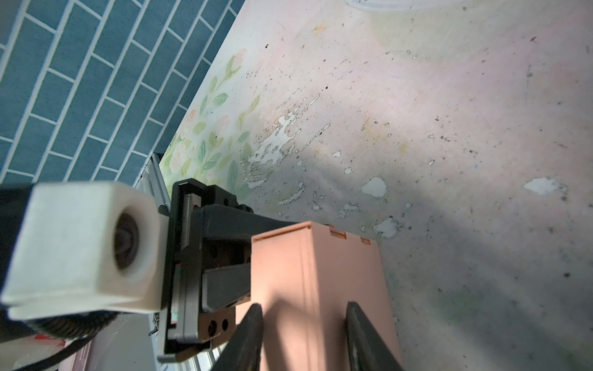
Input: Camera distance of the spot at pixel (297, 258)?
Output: 9.5 centimetres
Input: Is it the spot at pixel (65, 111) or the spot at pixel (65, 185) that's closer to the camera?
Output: the spot at pixel (65, 185)
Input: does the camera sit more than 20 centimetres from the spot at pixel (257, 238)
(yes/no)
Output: no
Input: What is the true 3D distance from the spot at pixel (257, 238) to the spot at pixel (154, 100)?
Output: 56.5 centimetres
